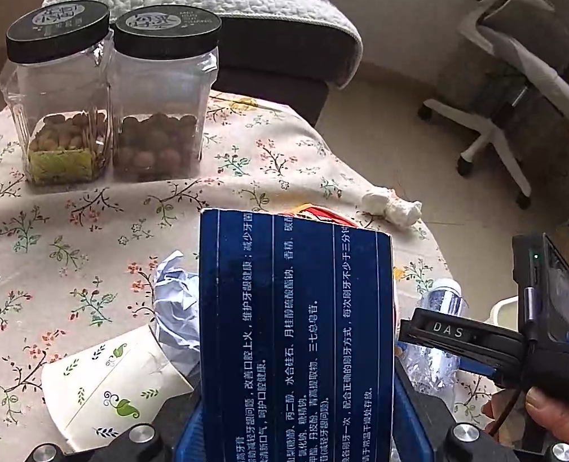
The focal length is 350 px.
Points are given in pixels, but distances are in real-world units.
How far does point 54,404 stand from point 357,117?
1119mm

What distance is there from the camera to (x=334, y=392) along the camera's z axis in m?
0.087

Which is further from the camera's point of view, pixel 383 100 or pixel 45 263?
pixel 383 100

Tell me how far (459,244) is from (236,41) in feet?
2.394

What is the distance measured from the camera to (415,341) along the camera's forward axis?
0.213 m

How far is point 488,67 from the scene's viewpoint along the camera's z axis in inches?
41.99

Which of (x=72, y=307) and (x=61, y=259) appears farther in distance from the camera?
(x=61, y=259)

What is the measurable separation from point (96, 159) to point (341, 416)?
0.326m

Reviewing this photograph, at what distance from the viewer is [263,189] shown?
35.2 cm

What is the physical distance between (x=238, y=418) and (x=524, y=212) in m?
1.409

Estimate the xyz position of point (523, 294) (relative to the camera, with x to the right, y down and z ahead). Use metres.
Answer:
(0.148, 0.035, 0.177)

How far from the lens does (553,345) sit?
138 mm

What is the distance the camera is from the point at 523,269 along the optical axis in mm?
187

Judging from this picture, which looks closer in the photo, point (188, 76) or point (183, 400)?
point (183, 400)

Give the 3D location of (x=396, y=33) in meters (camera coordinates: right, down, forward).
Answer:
(0.419, -0.795, 1.162)

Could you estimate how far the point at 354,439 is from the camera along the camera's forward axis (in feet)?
0.279

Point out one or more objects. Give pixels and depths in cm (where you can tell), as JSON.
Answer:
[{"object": "paper cup", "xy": [114, 392], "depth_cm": 15.9}, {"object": "flowered table", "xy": [1, 275]}]

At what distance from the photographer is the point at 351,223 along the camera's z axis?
37.3 centimetres
